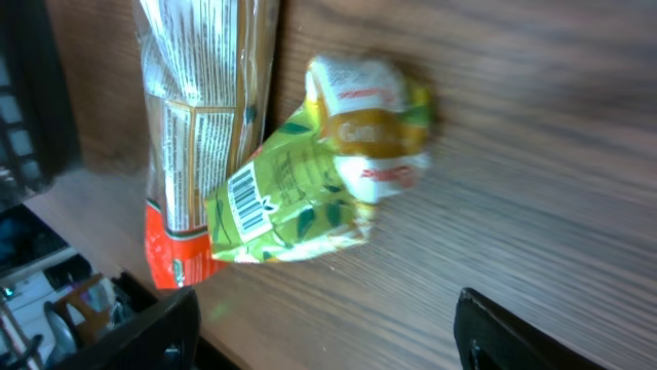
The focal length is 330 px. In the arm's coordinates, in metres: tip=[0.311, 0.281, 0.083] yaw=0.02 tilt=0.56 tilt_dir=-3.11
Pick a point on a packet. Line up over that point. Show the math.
Packet: pixel (343, 157)
Spot straight below the gripper: (424, 189)
Offset right in the picture: about -0.013 m
Offset up in the picture: about 0.032 m
Picture right, in the arm's axes = (cos(yaw), sin(yaw)) = (cos(0.02), sin(0.02)) = (1.000, 0.020)
Picture up, in the arm's axes = (-sin(yaw), cos(yaw)) = (-0.020, 1.000)
Move = offset right * picture right + offset up * picture up = -0.013 * (1.000, 0.020) + 0.032 * (-0.020, 1.000) = (-0.014, 0.032) m
Target = tip + move = (0.311, 0.281) + (-0.014, 0.032) = (0.297, 0.313) m
Distance to move = sqrt((-0.014)^2 + 0.032^2) = 0.035 m
Lined up before moving (within 0.02 m)? 0.035 >= 0.02, so no
